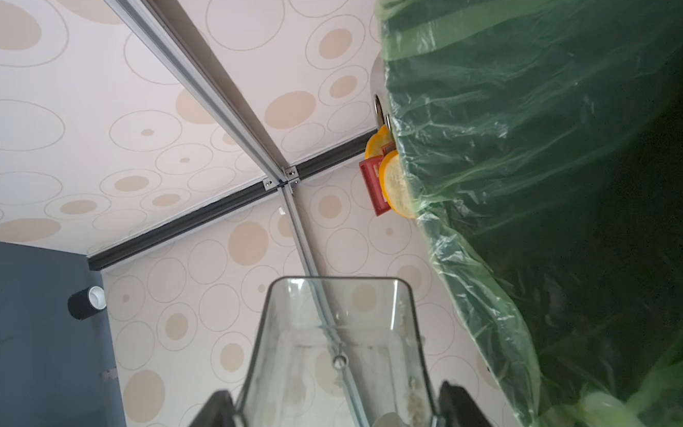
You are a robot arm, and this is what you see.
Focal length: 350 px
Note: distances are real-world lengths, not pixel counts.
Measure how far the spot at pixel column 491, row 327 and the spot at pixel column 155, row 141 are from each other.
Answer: 23.4 inches.
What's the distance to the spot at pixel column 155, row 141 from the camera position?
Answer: 23.3 inches.
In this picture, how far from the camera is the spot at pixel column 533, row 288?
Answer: 7.1 inches.
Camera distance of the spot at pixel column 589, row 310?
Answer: 6.7 inches.
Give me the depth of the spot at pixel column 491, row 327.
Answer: 7.2 inches.
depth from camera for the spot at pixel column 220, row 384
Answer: 31.5 inches.
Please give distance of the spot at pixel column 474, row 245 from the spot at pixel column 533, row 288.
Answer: 1.4 inches.
